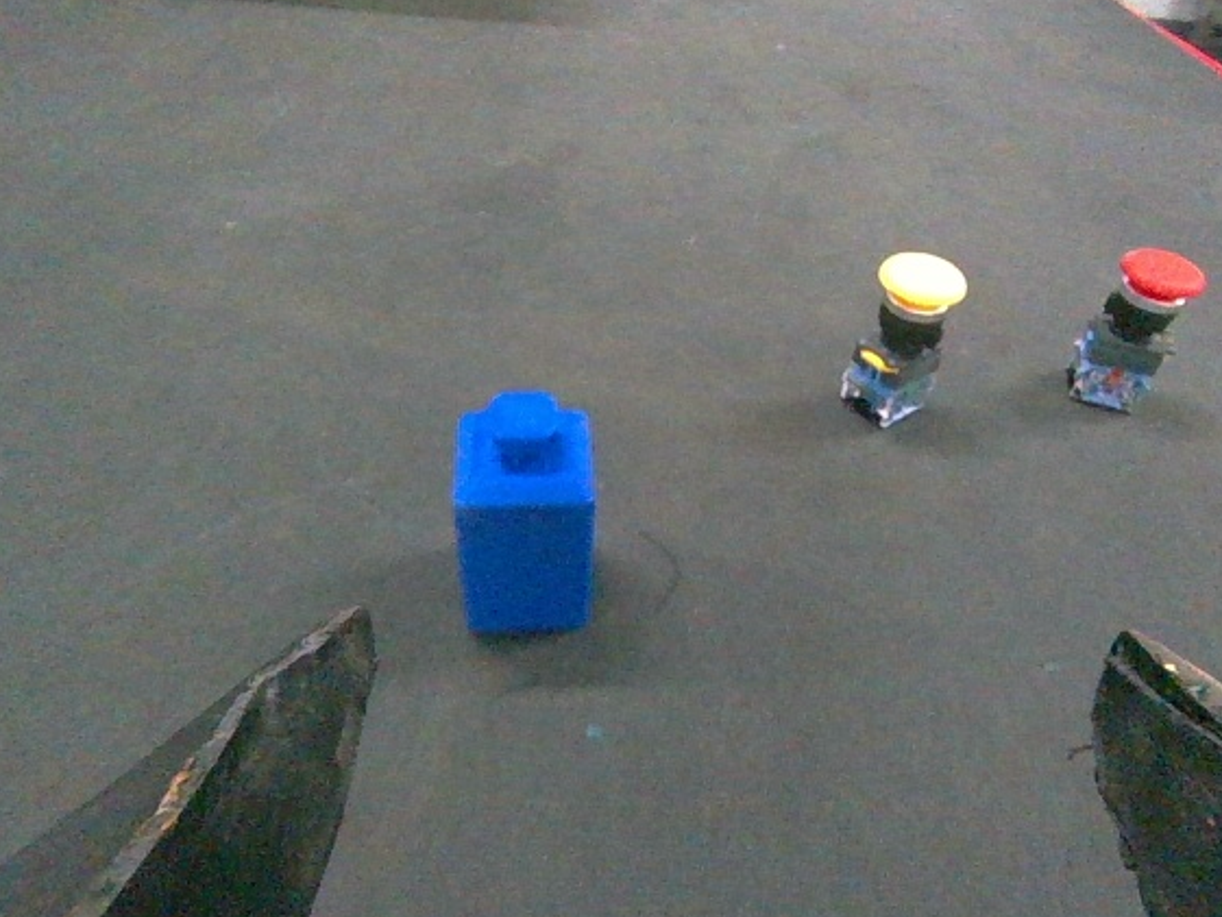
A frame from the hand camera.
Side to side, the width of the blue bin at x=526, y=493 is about 1.7 inches.
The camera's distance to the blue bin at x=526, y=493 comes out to 11.3 inches.
